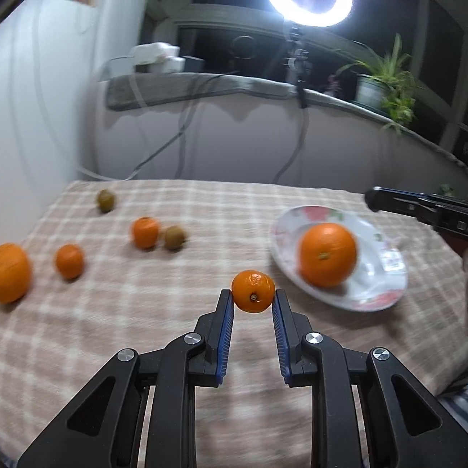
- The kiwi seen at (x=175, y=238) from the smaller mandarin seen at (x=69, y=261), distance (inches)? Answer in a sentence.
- The straight-line distance between the kiwi seen at (x=175, y=238) and the smaller mandarin seen at (x=69, y=261) is 4.9 in.
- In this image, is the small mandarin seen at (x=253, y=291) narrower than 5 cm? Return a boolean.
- true
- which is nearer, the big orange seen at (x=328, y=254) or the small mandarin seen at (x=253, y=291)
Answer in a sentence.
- Looking at the big orange seen at (x=328, y=254) and the small mandarin seen at (x=253, y=291), what sits nearer the lens is the small mandarin.
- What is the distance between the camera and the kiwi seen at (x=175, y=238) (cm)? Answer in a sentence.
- In this image, the depth of the kiwi seen at (x=175, y=238) is roughly 23.6 cm.
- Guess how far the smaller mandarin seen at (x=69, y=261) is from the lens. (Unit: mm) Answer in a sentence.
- The camera is separated from the smaller mandarin seen at (x=69, y=261) by 170 mm.
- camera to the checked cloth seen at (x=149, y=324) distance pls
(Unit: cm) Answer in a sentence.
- The depth of the checked cloth seen at (x=149, y=324) is 16.8 cm.
